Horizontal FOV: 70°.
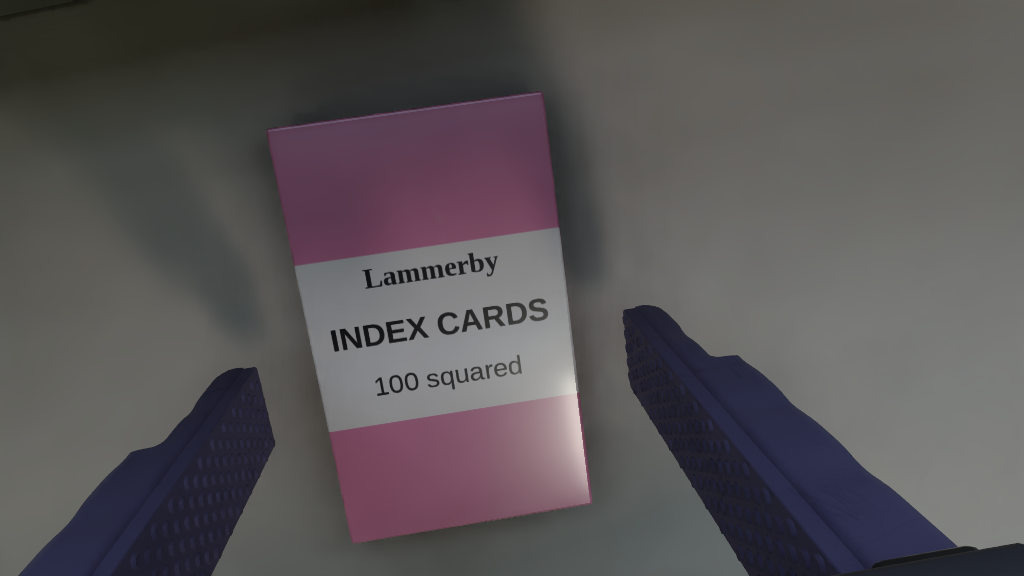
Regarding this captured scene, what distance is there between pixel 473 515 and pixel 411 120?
0.405 feet

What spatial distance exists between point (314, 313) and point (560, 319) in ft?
0.239

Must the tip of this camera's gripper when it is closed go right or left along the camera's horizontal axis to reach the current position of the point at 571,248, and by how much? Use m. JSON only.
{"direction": "right", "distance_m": 0.038}

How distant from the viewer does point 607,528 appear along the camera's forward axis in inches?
10.55

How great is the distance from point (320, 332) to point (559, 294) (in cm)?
7.2

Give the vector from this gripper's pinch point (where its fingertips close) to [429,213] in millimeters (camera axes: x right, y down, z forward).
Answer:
(-6, -46, 5)

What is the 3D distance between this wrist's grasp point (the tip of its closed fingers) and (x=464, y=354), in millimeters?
17

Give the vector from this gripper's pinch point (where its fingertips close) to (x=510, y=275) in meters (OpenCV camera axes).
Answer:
(0.017, -0.029, 0.011)

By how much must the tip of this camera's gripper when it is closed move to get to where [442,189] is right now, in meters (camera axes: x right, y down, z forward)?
(-0.002, -0.053, 0.004)

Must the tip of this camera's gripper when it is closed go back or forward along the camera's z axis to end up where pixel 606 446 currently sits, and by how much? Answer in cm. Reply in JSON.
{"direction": "forward", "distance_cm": 5.5}

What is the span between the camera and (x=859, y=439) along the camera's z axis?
26.8cm

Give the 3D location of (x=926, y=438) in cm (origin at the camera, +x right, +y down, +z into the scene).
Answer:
(15.3, 5.5, 27.1)

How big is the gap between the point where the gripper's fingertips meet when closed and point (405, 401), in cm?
2.5

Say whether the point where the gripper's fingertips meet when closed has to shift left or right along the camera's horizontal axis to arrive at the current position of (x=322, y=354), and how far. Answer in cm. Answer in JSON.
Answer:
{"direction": "left", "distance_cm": 3.8}

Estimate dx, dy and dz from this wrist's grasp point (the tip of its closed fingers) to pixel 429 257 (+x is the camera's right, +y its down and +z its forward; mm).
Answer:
(-6, -34, 8)

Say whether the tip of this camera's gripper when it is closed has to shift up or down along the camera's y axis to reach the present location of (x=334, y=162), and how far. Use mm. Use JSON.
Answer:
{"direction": "up", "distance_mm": 60}

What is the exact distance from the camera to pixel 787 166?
243 mm

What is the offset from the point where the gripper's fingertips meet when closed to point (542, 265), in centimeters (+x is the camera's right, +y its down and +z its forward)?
(2.7, -3.2, 1.1)

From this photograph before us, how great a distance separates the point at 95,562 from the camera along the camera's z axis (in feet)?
0.379

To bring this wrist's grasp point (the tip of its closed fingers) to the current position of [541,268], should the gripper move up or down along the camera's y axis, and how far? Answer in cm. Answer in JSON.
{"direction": "up", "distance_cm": 3.1}
